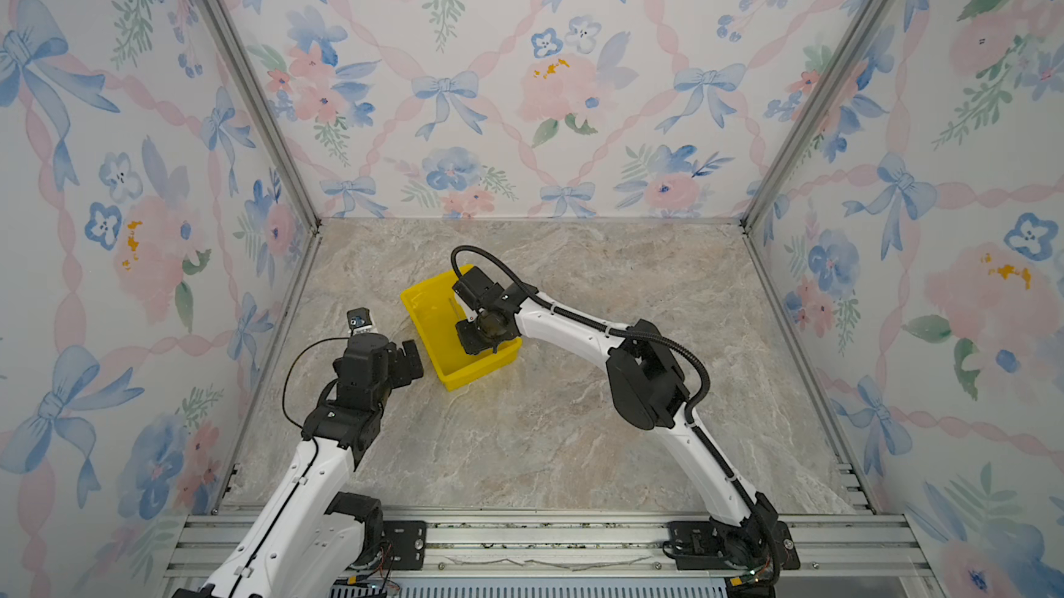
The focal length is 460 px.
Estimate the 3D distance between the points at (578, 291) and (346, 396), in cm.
61.7
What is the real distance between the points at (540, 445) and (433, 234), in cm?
59.8
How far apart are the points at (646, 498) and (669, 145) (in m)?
0.76
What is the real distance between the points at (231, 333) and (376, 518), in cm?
49.0
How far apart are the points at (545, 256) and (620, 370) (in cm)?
59.8
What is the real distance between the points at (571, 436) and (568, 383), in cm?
10.8
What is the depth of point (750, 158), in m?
1.11
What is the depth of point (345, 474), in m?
0.55
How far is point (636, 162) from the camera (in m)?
1.12
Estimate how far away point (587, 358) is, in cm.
65.4
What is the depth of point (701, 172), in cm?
114.5
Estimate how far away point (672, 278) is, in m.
1.11
